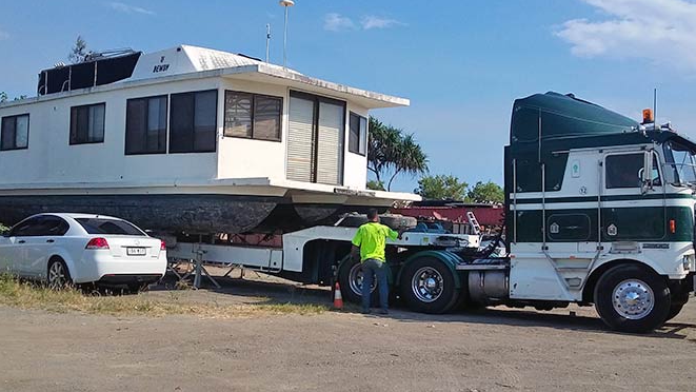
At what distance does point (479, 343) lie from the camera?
952cm

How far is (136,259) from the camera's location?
13.2 meters

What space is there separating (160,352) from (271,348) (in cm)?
121

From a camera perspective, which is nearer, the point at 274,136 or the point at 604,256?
the point at 604,256

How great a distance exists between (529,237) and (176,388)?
7115 millimetres

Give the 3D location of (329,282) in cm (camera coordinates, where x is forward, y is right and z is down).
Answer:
(1491, -37, 168)

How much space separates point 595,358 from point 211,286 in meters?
9.87

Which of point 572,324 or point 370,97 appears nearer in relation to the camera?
point 572,324

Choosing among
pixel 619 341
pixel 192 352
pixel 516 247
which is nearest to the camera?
pixel 192 352

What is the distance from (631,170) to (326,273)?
6069mm

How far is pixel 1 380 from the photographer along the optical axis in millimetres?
6604

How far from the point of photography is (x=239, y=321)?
10.7 m

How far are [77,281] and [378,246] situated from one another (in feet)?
16.6

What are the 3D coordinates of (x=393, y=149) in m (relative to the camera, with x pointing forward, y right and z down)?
(45.80, 2.69, -2.78)

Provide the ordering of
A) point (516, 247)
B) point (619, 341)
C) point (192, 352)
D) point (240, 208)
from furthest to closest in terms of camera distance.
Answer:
point (240, 208) > point (516, 247) > point (619, 341) > point (192, 352)

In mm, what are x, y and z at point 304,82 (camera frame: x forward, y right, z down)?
(14943, -833, -2185)

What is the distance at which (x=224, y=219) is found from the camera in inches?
578

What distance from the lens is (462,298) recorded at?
42.6 ft

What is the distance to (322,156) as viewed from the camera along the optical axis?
52.2 ft

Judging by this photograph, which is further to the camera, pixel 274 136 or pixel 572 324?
pixel 274 136

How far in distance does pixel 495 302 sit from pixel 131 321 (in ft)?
20.0

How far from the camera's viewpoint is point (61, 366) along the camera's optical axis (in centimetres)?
725

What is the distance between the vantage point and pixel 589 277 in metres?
11.6
